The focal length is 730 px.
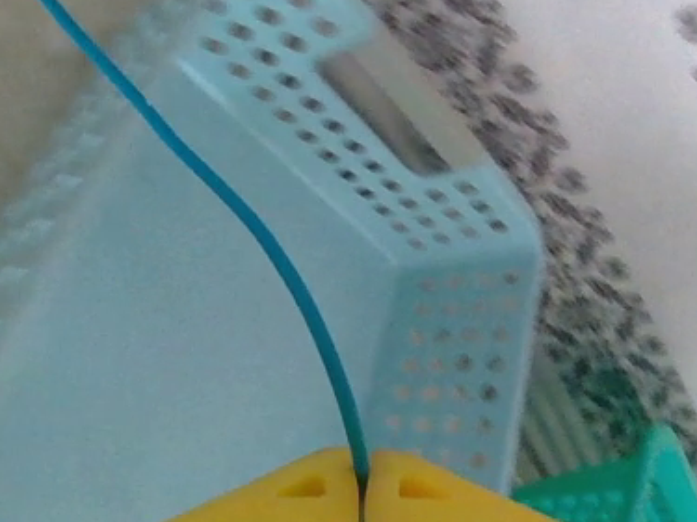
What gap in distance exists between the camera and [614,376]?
43.7cm

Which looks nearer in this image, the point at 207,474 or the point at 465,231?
the point at 207,474

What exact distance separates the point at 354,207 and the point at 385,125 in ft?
0.176

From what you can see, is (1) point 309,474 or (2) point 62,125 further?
(2) point 62,125

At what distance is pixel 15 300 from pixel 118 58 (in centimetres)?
10.8

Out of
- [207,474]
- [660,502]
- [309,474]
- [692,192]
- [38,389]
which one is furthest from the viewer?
[660,502]

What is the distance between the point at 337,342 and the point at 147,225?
0.112 m

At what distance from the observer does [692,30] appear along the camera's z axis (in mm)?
280

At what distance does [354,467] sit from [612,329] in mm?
357

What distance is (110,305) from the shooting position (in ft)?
0.860

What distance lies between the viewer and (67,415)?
0.806 feet

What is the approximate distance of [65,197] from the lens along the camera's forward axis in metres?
0.204

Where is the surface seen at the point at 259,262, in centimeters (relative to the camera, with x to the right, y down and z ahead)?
(-3.8, 0.1, 31.7)

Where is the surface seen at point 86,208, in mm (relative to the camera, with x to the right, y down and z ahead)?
(-68, -14, 191)

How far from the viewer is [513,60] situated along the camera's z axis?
0.320 metres

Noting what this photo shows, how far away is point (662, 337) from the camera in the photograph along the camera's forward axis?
40.1cm

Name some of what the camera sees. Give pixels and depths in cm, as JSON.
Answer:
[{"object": "light blue basket", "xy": [461, 255], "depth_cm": 36.2}]

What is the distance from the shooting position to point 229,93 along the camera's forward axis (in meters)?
0.304
